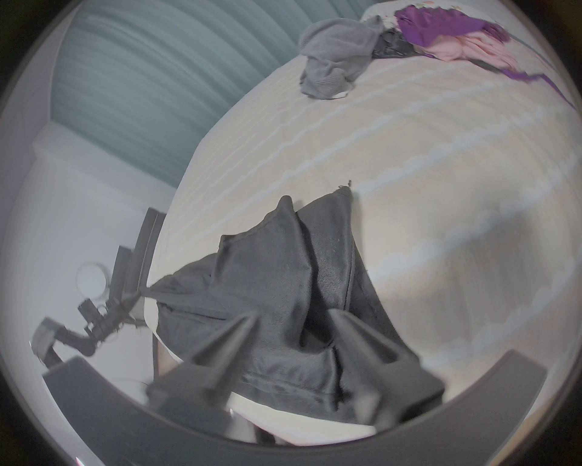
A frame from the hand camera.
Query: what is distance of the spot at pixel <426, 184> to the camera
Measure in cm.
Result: Around 10.5 cm.
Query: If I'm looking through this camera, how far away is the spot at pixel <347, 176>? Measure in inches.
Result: Around 6.2 in.
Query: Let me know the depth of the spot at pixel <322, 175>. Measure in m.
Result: Around 0.177 m.
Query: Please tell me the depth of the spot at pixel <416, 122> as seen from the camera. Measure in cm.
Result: Around 12.1 cm.
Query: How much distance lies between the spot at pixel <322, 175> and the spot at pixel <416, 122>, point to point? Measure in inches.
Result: Around 5.1 in.
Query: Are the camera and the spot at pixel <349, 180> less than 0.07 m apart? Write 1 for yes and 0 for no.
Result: 0
